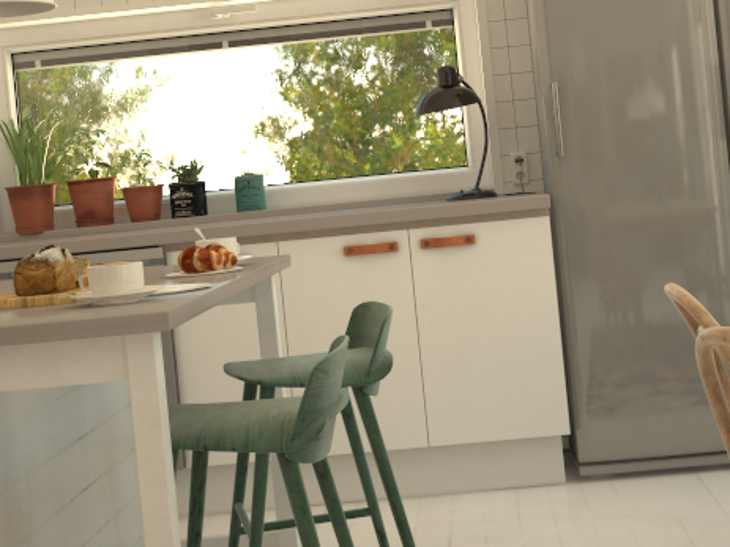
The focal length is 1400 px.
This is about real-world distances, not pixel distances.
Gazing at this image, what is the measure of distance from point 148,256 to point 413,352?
90cm

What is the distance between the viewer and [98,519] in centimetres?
306

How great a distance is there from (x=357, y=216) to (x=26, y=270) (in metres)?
1.95

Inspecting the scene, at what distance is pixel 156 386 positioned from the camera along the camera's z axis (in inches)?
86.1

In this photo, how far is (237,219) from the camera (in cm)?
503

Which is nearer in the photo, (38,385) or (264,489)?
(38,385)

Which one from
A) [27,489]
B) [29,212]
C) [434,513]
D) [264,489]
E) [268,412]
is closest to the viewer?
[268,412]

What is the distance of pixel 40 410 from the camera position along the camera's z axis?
2727 mm

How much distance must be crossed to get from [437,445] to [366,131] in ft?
4.21

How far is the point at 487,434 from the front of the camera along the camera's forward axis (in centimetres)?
447

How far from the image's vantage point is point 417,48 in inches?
202

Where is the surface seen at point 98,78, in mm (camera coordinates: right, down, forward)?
(-996, -732, 5219)

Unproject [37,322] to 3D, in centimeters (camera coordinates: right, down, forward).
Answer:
(-50, 7, 217)

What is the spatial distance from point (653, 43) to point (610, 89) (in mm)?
197

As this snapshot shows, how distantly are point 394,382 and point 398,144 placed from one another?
1.06 meters

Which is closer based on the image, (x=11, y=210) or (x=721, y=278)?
(x=721, y=278)

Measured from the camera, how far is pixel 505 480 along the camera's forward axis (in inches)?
178

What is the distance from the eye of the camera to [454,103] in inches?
184

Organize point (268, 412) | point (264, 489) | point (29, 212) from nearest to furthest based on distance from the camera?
point (268, 412) → point (264, 489) → point (29, 212)

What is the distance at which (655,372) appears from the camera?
445 cm

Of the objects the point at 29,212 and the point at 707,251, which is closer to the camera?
the point at 707,251

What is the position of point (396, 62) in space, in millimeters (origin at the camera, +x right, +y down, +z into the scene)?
(116, -782, 5131)

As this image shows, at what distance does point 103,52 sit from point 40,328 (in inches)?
127
